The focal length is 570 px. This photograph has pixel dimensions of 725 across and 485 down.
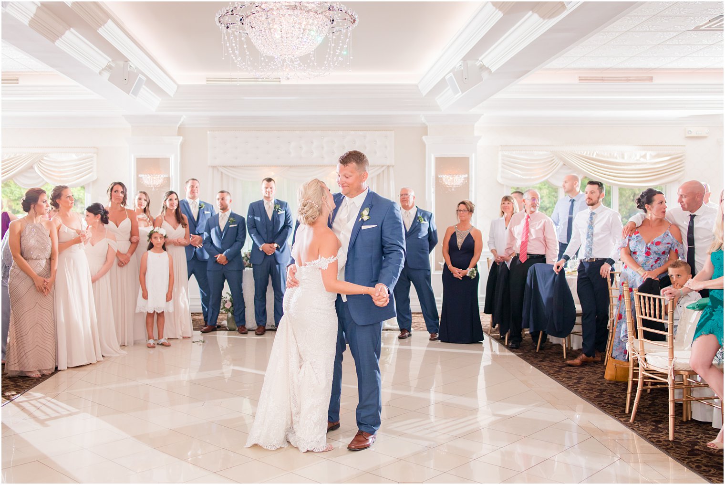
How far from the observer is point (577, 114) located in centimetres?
952

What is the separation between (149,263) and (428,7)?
4.24 meters

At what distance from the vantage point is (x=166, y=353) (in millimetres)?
6223

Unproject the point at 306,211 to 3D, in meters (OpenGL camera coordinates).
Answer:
(-0.33, 0.19, -3.41)

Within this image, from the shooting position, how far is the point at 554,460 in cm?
329

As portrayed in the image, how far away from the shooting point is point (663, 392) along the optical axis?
471cm

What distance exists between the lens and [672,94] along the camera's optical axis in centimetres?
884

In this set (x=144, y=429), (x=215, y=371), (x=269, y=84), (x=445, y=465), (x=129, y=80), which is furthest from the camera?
(x=269, y=84)

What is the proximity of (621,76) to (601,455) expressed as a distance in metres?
7.10

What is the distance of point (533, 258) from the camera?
21.3 feet

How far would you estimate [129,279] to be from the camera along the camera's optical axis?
6621mm

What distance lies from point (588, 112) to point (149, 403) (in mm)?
8090

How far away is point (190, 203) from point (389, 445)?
5455 millimetres

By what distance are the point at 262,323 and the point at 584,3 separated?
5.26 meters

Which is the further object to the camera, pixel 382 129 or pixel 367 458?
pixel 382 129

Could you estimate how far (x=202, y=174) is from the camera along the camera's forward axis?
9.74 metres

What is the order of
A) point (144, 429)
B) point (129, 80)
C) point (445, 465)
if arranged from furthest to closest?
point (129, 80), point (144, 429), point (445, 465)

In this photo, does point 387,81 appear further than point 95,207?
Yes

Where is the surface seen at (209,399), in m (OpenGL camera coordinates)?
(-1.21, -1.24, -4.50)

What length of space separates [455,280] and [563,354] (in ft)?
4.71

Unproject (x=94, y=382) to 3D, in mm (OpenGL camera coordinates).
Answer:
(-2356, -1229, -5012)

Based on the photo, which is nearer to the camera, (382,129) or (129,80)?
(129,80)

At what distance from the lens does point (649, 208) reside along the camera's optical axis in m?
5.00
